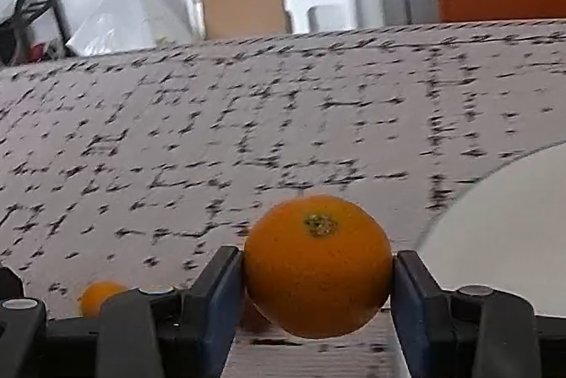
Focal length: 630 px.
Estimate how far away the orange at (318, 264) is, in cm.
13.3
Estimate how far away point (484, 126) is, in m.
0.35
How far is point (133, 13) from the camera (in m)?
1.63
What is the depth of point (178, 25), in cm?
171.3
